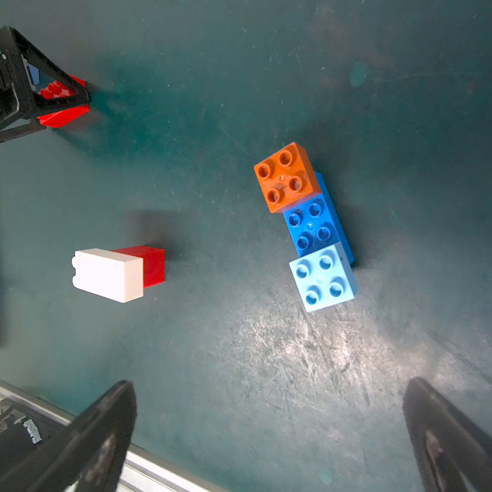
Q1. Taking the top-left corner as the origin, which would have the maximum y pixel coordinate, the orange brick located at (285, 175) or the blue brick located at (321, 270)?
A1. The blue brick

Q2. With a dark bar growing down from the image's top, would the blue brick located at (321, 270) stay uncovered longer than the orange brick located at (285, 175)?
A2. Yes

